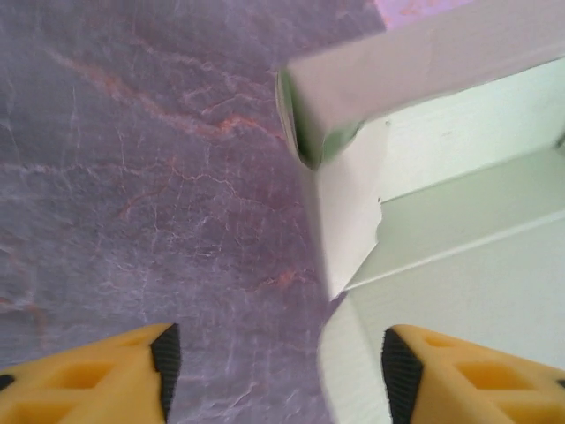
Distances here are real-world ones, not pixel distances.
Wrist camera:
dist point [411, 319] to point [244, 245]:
11 cm
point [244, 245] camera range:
22 cm
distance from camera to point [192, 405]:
19 cm
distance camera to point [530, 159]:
20 cm
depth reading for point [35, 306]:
14 cm
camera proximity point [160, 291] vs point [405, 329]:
point [405, 329]
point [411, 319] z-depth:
17 cm
